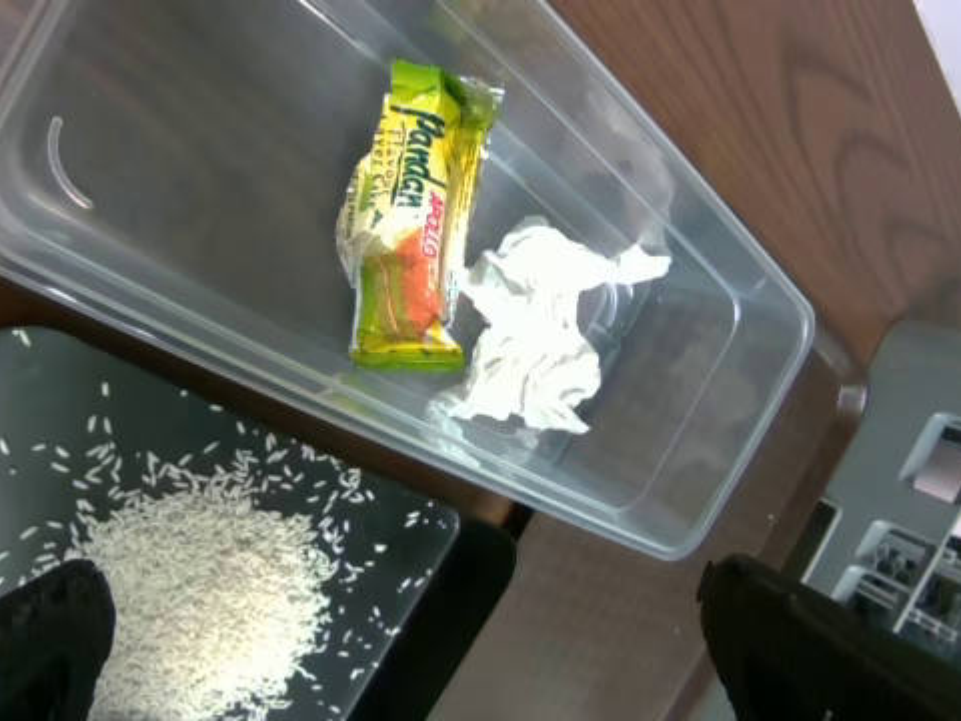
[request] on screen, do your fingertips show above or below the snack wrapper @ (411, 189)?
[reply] below
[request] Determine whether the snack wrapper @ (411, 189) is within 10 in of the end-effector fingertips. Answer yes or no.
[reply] yes
